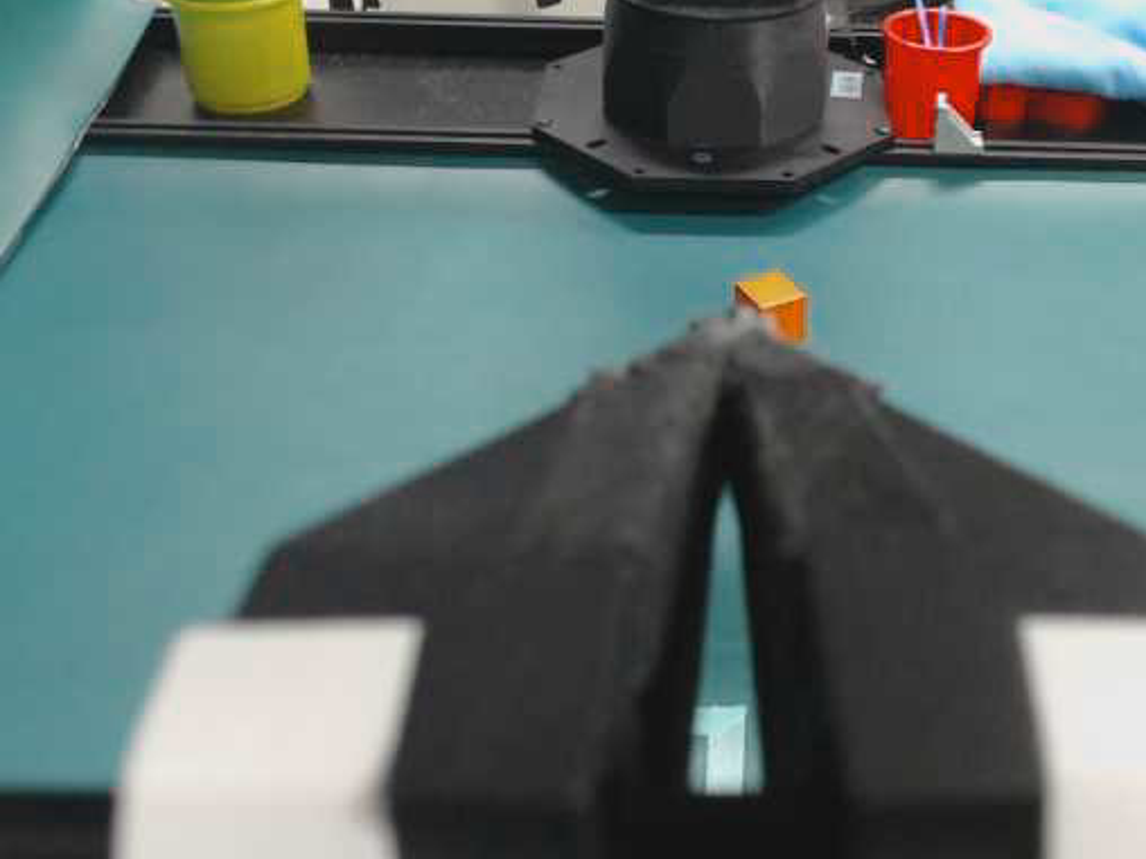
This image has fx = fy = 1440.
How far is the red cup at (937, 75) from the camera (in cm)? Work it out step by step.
Actual span ≈ 5.5 cm
Opposite edges: (885, 75), (980, 75)
Span in pixels = 980 − 885 = 95 px
Distance = focal length × actual span / span in pixels = 1440 × 5.5 / 95 = 83.4 cm
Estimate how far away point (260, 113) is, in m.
0.848
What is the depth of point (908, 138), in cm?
84.1
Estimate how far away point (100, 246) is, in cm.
72.2
